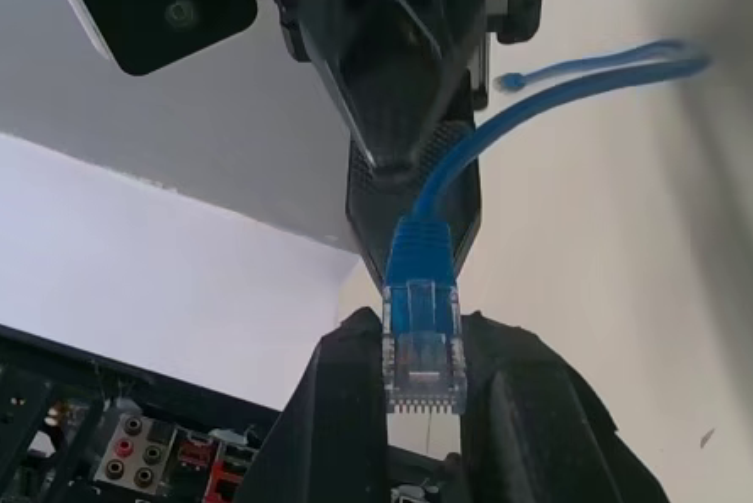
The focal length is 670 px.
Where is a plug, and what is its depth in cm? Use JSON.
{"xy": [423, 361], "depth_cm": 8.4}
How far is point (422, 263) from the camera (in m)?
0.10
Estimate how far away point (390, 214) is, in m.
0.11
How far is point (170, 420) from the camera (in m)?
0.28
